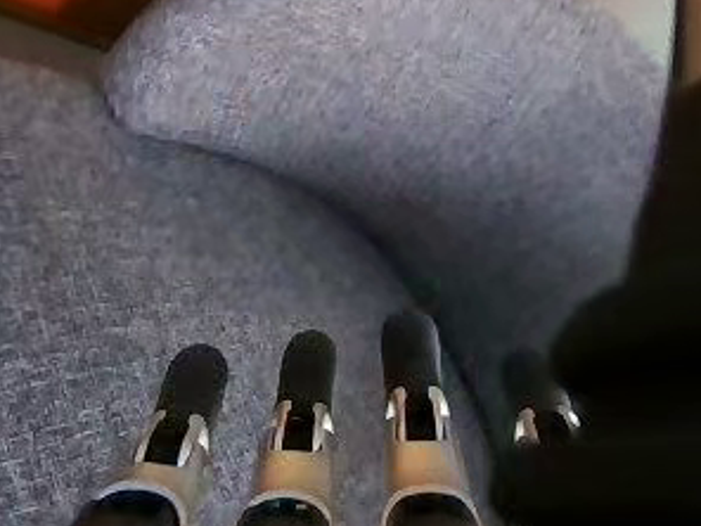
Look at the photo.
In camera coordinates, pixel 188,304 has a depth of 52.2 cm.
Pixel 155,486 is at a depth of 11.0 cm.
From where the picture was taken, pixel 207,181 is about 63.3 cm away.
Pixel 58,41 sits 124.8 cm from the camera.
